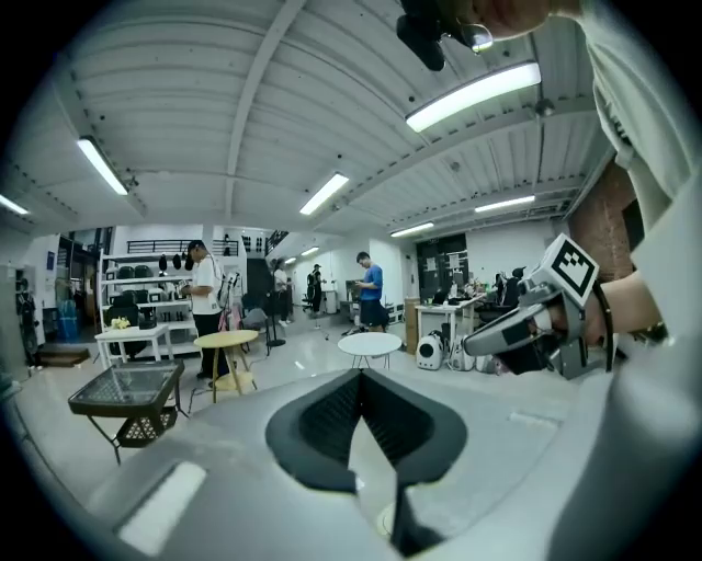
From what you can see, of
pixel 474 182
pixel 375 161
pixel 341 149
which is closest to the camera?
pixel 341 149

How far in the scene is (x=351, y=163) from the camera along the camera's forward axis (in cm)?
207.3

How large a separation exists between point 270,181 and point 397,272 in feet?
12.471

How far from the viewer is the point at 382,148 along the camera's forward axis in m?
1.780

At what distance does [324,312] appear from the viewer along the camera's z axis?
17.081 ft

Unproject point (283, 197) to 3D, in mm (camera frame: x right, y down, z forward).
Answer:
(-1355, -1649, 2801)

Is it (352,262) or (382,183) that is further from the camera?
(352,262)

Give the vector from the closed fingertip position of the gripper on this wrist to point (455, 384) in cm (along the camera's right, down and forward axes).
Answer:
(107.3, 102.1, 135.4)

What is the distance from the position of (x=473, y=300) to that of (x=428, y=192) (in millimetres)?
2200

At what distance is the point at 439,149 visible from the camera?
1.548 metres

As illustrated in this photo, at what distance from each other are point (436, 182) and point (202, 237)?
462.8cm

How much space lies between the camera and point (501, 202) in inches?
90.50

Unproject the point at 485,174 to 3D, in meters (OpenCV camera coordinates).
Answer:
(2.199, -1.856, 2.065)

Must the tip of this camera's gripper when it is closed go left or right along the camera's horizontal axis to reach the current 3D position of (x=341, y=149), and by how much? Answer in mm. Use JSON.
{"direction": "left", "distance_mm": 179}

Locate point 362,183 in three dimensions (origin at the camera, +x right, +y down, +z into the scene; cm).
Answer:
(12.9, -172.7, 257.7)

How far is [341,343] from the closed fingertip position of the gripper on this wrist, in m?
1.246

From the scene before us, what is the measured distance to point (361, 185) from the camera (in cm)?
260.6

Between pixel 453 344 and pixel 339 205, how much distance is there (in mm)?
2999

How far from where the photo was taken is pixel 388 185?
2.661 meters

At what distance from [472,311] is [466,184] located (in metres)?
2.413

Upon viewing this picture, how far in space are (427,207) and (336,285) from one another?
3.401 metres

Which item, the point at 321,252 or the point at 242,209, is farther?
the point at 321,252

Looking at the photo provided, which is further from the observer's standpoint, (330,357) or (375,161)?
(330,357)

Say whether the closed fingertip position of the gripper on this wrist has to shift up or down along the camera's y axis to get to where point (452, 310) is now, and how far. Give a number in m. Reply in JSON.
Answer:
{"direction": "down", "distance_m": 0.280}

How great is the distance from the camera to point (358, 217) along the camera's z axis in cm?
382.7

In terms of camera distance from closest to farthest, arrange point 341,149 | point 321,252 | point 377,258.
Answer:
point 341,149 < point 377,258 < point 321,252

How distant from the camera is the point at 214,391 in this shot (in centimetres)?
115.0
